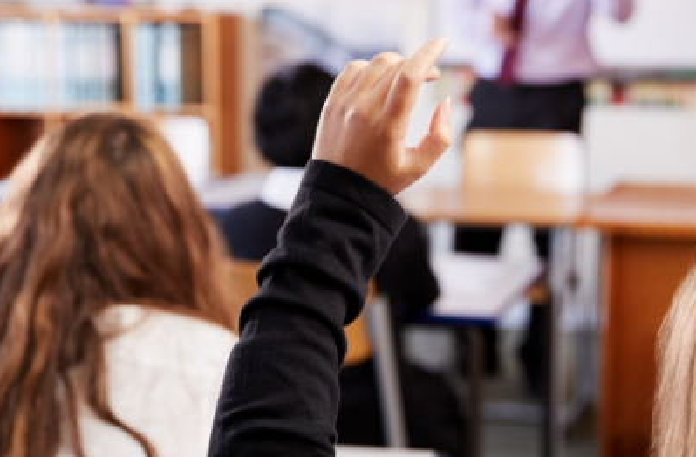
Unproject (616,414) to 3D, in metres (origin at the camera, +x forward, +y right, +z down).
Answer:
(3.30, 0.79, 0.55)

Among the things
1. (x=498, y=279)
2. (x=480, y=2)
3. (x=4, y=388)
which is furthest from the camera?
(x=480, y=2)

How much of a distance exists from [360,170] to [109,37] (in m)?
4.38

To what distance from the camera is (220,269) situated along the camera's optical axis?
4.88ft

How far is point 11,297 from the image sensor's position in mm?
1307

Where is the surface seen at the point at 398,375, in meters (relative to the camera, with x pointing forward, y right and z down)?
(2.56, 0.12, 0.34)

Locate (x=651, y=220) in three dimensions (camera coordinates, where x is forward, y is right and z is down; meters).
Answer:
(3.12, 0.85, -0.02)

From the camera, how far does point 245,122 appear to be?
507cm

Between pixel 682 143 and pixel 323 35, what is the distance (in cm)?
163

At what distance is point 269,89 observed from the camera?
240 centimetres

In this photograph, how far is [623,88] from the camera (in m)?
4.73

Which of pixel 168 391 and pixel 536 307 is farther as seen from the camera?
pixel 536 307

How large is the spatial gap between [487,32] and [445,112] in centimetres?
402

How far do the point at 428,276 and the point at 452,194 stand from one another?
4.00 ft

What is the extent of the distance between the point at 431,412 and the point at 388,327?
31 centimetres

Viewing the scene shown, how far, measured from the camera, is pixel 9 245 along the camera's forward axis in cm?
135

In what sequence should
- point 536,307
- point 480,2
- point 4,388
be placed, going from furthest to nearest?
point 480,2 > point 536,307 > point 4,388

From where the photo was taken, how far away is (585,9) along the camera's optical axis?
14.9 ft

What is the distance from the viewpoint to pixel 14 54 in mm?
4915

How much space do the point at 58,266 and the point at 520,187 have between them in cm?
272

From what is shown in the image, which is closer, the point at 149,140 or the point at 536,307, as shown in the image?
the point at 149,140

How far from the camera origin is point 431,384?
2.70 meters

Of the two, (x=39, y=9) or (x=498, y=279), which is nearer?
(x=498, y=279)
